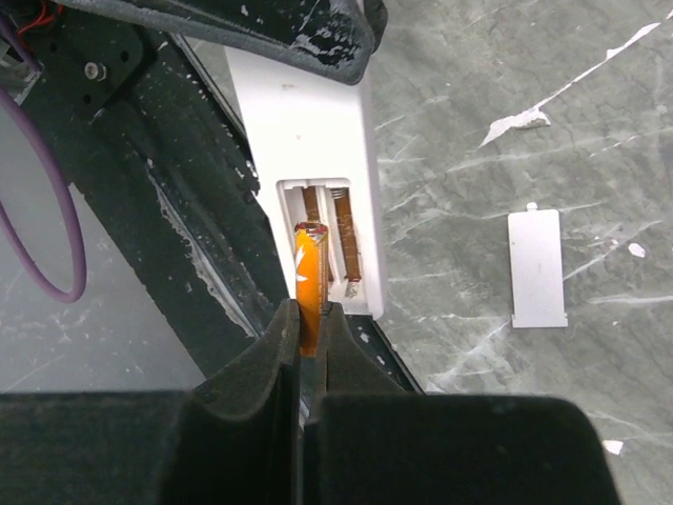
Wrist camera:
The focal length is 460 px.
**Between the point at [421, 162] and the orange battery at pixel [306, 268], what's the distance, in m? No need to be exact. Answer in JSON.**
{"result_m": 0.13}

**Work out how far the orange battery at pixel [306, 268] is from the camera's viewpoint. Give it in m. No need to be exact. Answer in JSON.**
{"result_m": 0.13}

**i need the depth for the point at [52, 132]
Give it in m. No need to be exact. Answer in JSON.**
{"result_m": 0.31}

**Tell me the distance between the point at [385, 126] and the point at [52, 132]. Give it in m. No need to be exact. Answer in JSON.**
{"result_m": 0.23}

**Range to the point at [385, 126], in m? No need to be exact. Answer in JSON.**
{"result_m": 0.24}

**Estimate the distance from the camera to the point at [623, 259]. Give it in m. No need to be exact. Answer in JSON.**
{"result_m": 0.22}

